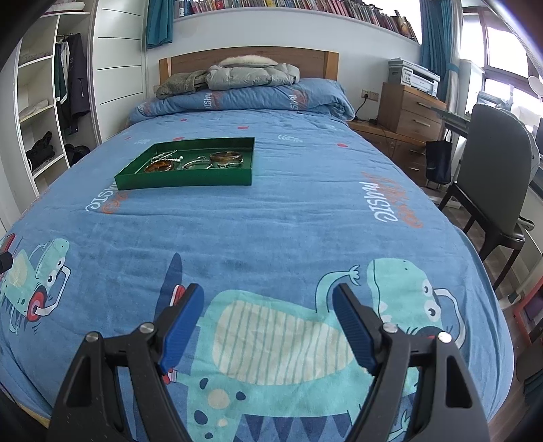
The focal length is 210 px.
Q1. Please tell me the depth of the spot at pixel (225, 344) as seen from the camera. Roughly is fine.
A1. 17cm

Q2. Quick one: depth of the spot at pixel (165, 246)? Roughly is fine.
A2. 25cm

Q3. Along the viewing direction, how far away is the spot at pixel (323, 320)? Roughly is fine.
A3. 19cm

